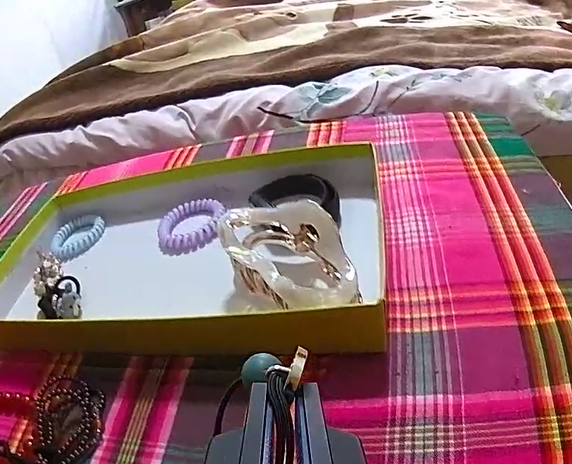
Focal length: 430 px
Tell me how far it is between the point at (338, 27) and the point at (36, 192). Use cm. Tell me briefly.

approx 83.6 centimetres

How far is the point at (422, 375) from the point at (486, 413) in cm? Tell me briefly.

I'd say 3.4 centimetres.

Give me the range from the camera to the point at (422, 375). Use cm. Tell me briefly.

17.9 centimetres.

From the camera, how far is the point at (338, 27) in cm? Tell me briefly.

Roughly 100.4 centimetres.

